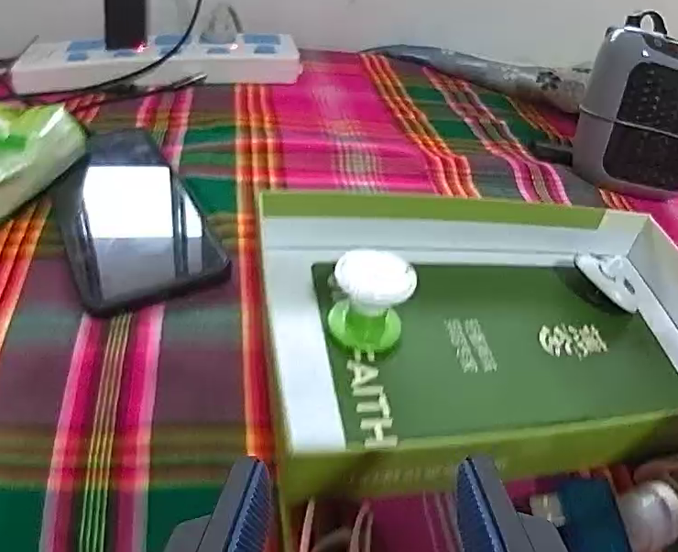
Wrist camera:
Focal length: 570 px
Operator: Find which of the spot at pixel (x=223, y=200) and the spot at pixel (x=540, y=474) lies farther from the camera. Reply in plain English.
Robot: The spot at pixel (x=223, y=200) is farther.
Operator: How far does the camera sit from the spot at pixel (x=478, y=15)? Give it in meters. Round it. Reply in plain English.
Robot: It's about 0.57 m away.
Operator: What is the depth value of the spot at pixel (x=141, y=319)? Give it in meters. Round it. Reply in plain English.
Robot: 0.24 m from the camera.
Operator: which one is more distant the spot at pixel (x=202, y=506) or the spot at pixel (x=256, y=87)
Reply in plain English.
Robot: The spot at pixel (x=256, y=87) is the more distant one.
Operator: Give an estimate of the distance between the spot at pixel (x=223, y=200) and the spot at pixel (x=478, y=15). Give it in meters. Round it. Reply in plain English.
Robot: Estimated: 0.42 m.
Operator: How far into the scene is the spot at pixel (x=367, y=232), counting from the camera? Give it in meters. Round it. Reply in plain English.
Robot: About 0.29 m.
